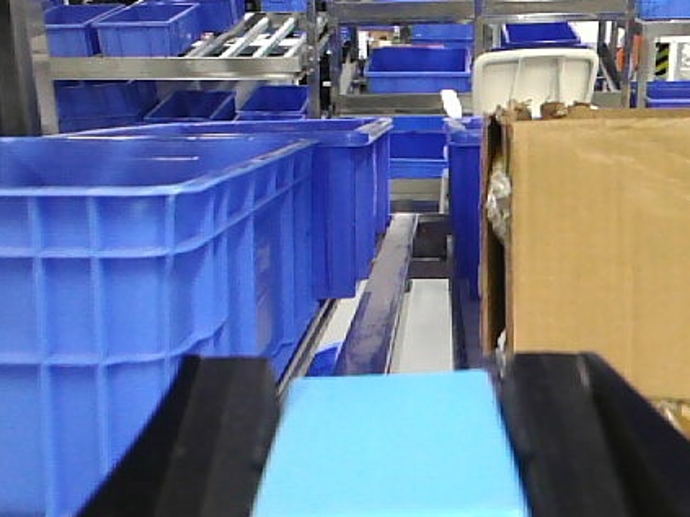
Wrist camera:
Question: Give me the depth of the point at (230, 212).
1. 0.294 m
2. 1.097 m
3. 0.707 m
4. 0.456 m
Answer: 4. 0.456 m

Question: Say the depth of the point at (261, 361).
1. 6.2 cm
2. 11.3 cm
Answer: 2. 11.3 cm

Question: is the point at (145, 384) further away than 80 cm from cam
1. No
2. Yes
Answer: 1. No

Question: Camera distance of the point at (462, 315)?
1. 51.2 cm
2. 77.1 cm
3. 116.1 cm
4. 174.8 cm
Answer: 2. 77.1 cm

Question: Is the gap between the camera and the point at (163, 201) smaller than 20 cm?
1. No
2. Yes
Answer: 1. No

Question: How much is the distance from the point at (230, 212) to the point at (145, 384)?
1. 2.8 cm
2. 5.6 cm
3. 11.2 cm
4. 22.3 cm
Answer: 3. 11.2 cm

